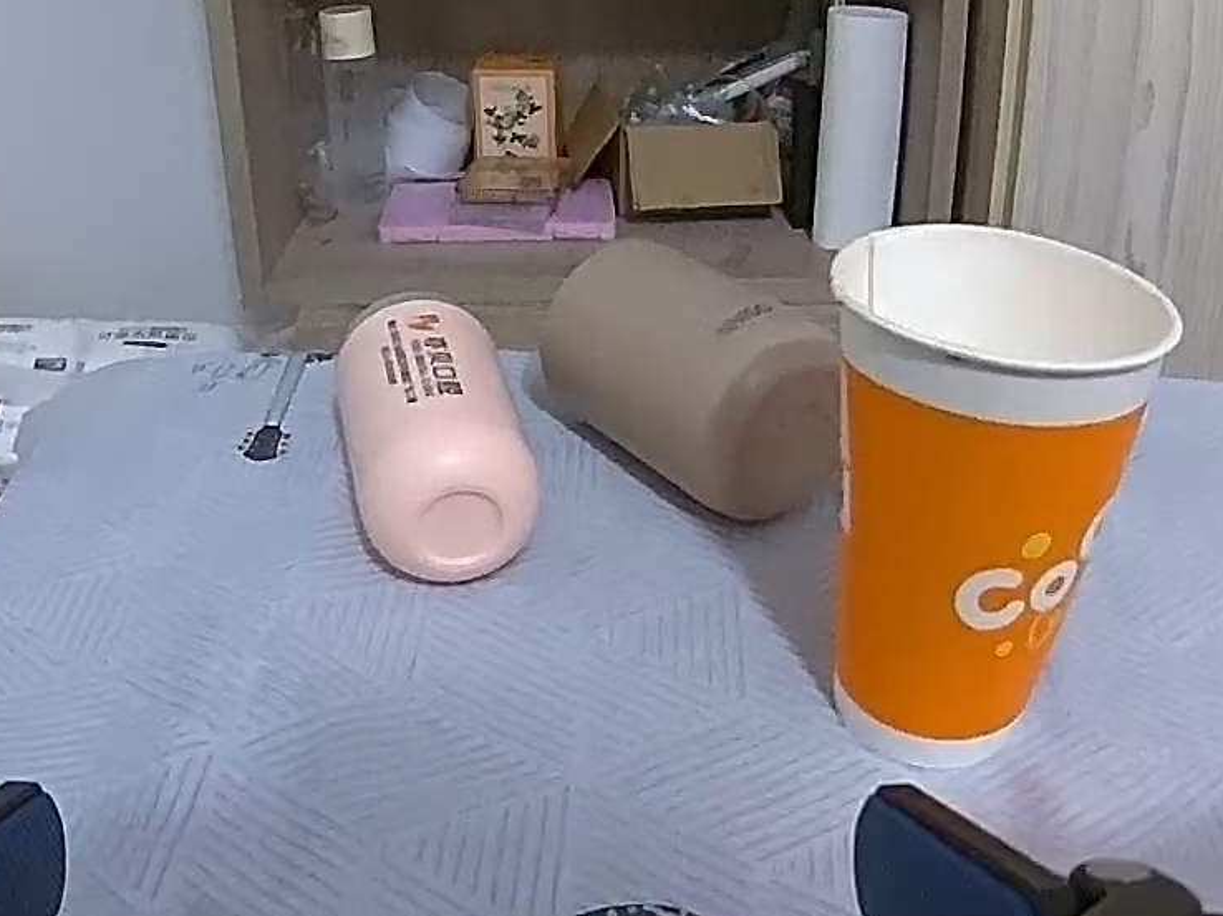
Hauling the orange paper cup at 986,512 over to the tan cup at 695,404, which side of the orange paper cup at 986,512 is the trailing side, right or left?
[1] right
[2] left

[1]

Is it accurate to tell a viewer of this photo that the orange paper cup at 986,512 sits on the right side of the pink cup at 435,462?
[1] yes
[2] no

[1]

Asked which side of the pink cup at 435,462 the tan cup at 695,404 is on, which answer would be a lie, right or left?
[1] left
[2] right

[1]

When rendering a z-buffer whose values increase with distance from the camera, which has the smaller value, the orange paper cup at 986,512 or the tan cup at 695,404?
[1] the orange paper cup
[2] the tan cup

[1]

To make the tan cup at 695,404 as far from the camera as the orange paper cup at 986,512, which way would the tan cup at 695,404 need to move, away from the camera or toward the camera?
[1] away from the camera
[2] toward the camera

[2]

